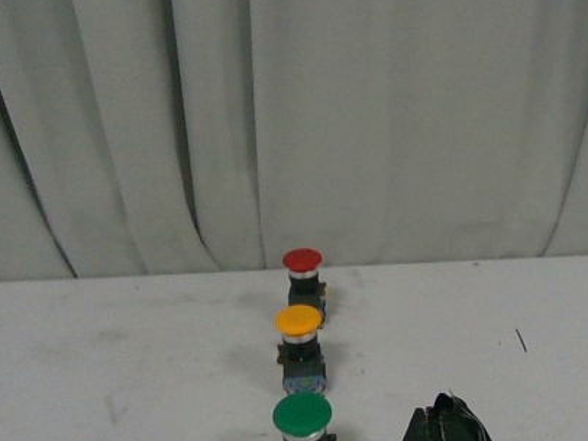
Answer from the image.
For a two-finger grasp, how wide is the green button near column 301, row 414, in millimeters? ~36 millimeters
